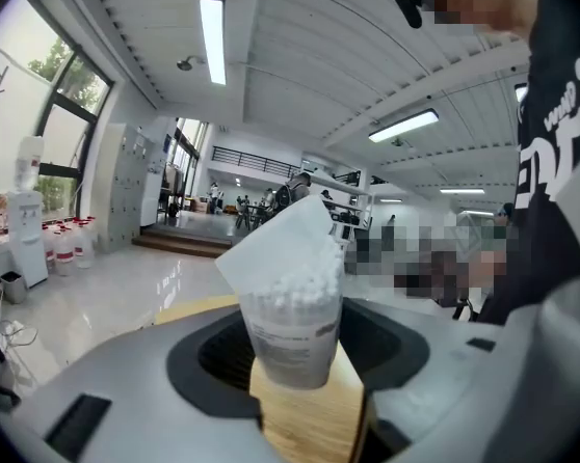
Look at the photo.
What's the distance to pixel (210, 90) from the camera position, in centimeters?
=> Approx. 205.6 centimeters
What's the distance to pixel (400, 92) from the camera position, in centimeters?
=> Approx. 134.2 centimeters
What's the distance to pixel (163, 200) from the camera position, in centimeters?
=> Approx. 352.5 centimeters
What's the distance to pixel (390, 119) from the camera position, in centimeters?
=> Approx. 198.7 centimeters
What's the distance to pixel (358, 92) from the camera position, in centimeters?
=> Approx. 167.4 centimeters
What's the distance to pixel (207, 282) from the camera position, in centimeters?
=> Approx. 183.9 centimeters
